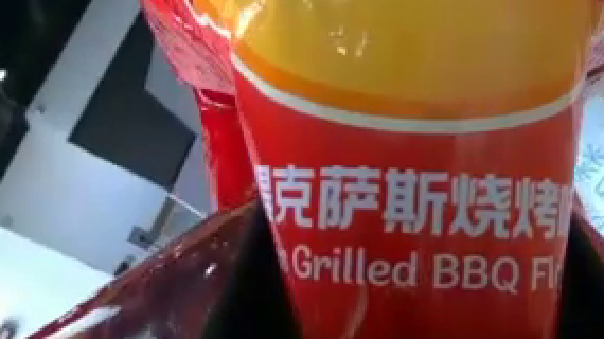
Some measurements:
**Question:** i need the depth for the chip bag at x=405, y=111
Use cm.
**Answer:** approx. 7.0 cm

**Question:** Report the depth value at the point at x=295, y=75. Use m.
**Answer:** approx. 0.073 m

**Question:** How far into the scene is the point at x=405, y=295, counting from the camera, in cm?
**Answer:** approx. 7.4 cm

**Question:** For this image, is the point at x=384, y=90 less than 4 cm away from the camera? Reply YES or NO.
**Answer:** NO

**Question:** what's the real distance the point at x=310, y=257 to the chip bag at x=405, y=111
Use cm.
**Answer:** approx. 1.9 cm

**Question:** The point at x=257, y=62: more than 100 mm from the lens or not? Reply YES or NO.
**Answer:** NO

